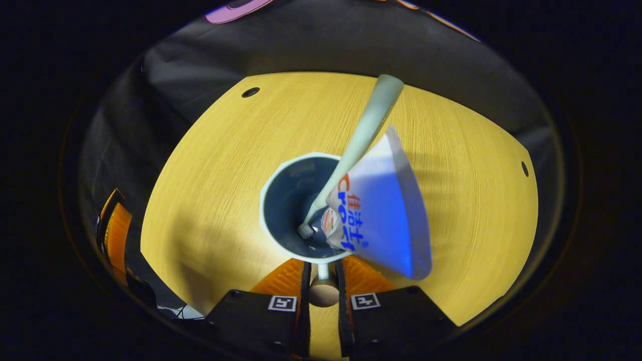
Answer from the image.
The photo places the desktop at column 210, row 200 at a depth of 0.275 m.
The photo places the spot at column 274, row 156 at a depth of 0.298 m.
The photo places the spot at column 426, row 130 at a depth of 0.278 m.
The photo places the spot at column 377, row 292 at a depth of 0.070 m.
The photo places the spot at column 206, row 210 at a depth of 0.268 m.
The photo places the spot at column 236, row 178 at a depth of 0.287 m.
